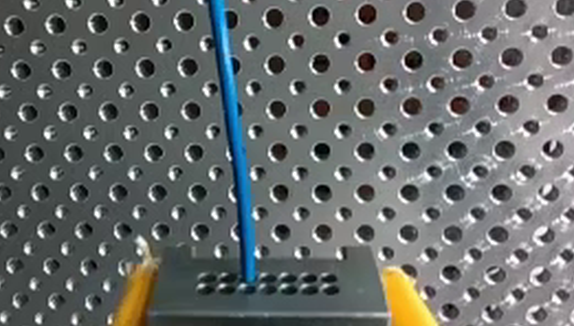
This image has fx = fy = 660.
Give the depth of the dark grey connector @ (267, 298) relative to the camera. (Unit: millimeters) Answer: 108 millimeters
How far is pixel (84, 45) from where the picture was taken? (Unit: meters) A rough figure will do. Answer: 0.31 meters
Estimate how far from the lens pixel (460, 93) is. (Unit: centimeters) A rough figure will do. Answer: 29 centimeters
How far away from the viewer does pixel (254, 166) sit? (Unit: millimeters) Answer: 312 millimeters
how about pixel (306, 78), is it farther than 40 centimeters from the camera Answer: no
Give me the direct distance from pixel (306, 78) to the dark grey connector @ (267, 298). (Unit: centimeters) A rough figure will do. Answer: 20 centimeters
